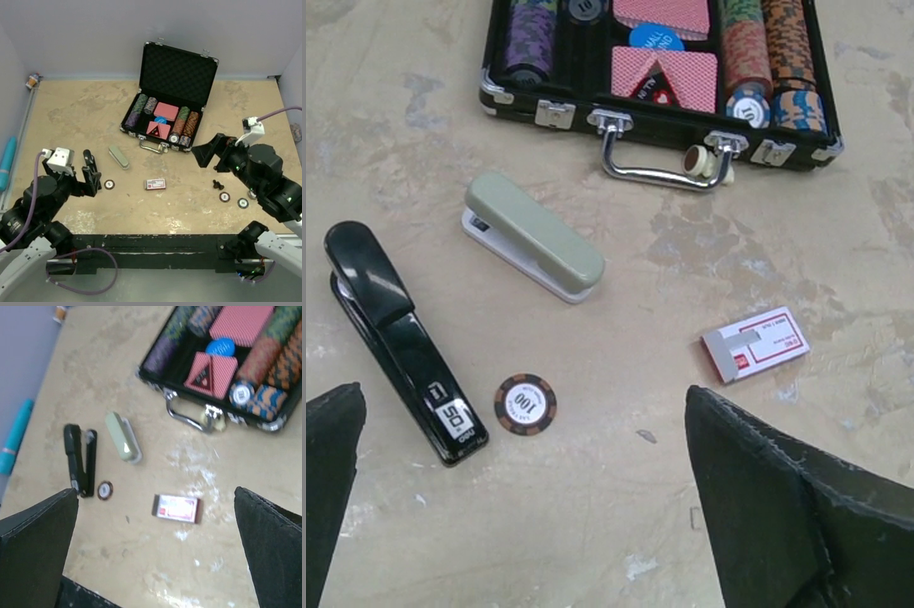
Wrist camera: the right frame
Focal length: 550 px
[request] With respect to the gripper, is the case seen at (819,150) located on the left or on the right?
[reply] right
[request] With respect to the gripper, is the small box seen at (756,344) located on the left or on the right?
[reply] right
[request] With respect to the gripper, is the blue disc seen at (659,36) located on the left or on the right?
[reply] right
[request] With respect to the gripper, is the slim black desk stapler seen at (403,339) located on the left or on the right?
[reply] left
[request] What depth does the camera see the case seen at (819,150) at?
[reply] Estimated at 0.437 meters.
